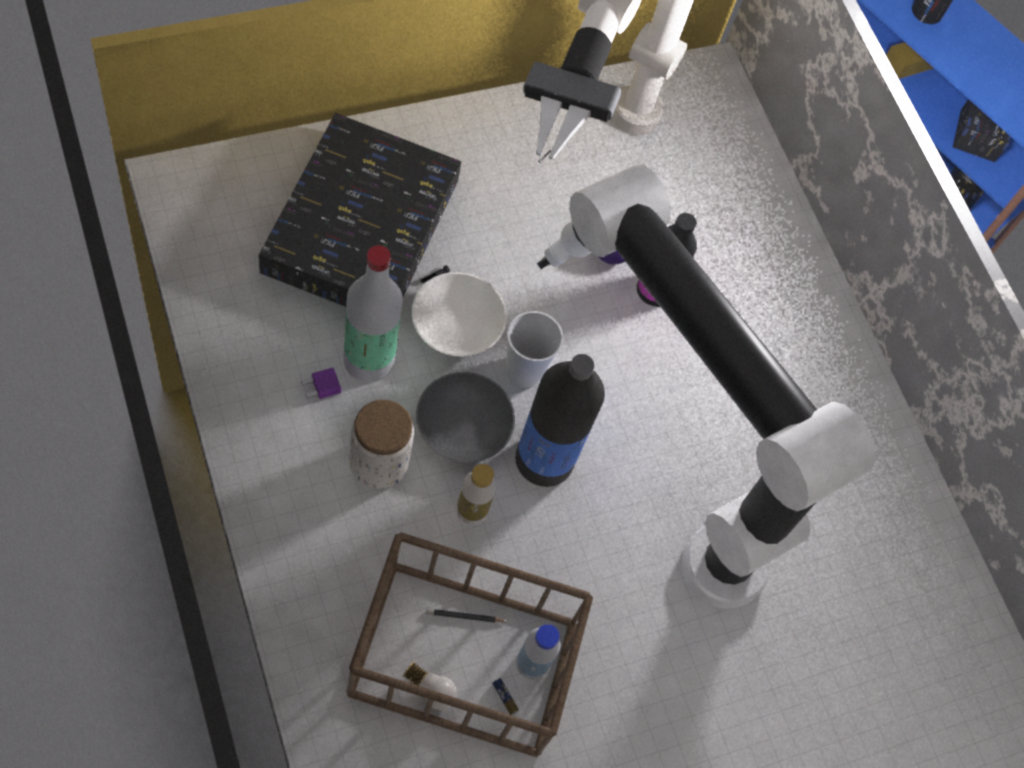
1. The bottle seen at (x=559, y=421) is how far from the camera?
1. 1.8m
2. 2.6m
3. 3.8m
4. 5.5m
1
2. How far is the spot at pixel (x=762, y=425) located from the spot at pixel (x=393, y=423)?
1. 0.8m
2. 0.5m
2
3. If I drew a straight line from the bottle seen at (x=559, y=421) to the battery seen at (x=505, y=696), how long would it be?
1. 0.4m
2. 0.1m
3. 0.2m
1
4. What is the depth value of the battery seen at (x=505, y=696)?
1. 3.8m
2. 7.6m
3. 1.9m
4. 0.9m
3
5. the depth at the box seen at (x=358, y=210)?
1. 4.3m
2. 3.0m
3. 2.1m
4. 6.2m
3
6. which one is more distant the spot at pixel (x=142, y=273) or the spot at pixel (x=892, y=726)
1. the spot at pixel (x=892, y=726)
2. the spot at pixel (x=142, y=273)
2
